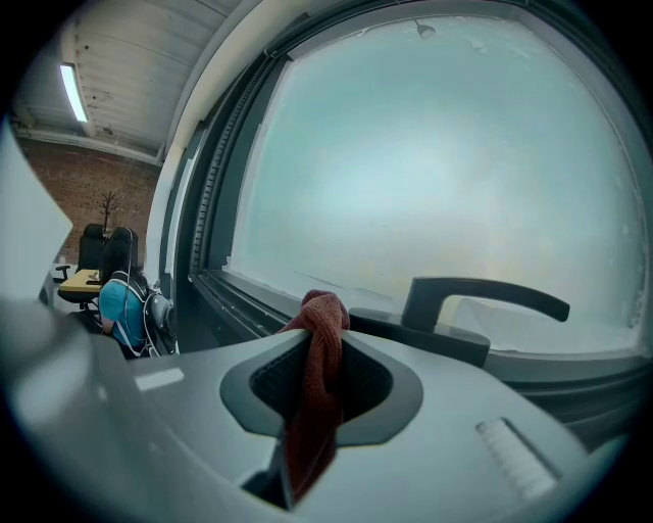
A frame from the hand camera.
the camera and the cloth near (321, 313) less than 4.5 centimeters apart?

no

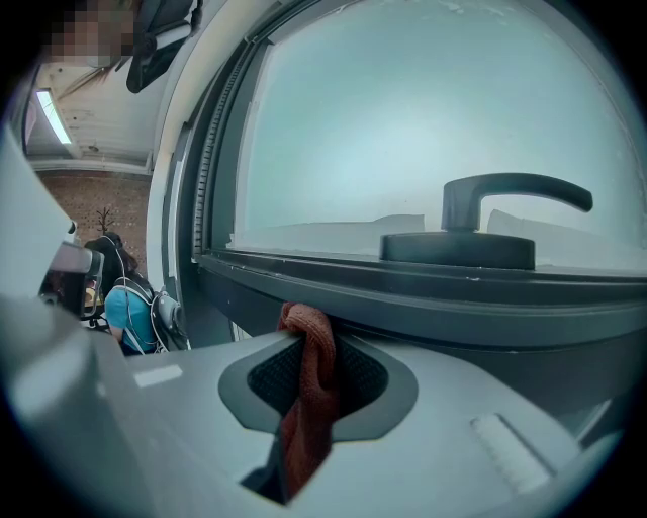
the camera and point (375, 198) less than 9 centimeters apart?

no

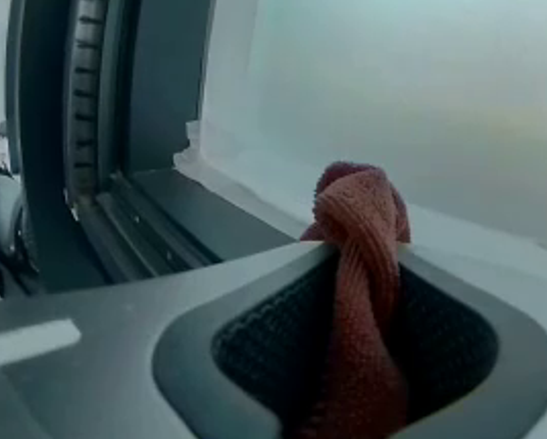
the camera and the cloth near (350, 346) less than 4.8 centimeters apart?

no

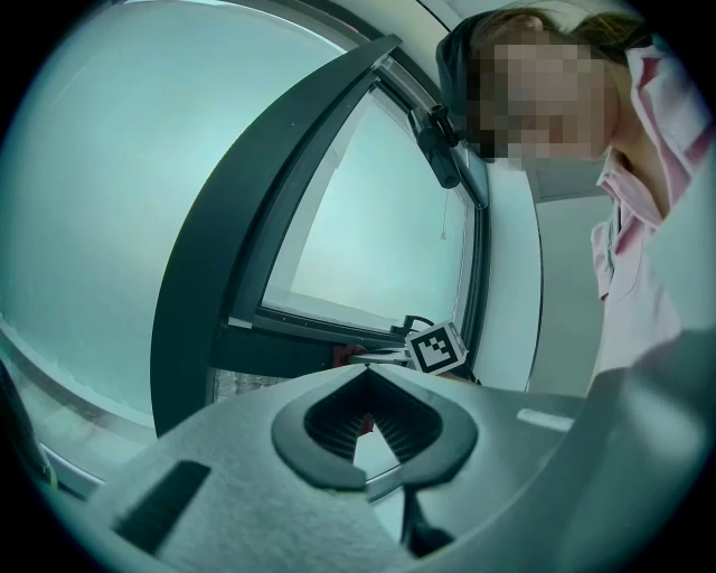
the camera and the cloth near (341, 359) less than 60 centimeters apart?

yes

